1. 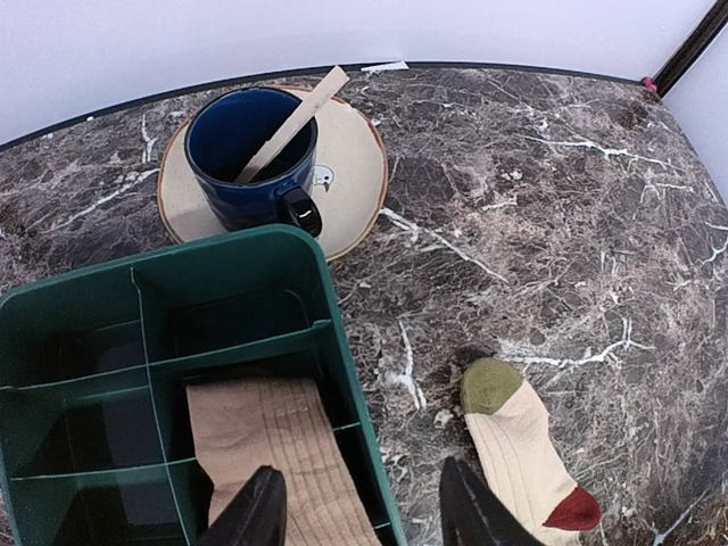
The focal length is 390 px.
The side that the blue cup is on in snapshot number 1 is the left.
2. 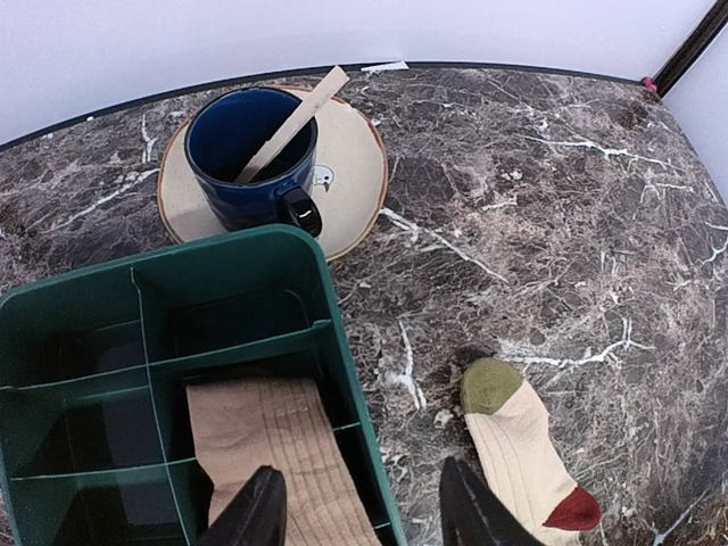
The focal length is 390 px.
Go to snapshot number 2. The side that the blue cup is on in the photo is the left.
